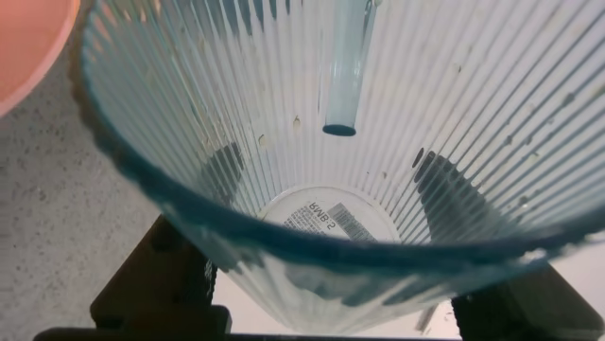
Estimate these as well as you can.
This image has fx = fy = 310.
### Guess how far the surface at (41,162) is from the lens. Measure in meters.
0.181 m, roughly.

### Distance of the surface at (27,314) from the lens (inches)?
Estimated at 7.6 in.

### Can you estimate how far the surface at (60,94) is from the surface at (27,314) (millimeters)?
Just about 140 mm.

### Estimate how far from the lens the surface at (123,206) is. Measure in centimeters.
27.0 cm from the camera.

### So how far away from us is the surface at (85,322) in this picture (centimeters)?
Looks like 24.9 cm.

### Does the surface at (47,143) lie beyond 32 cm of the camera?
Nope.

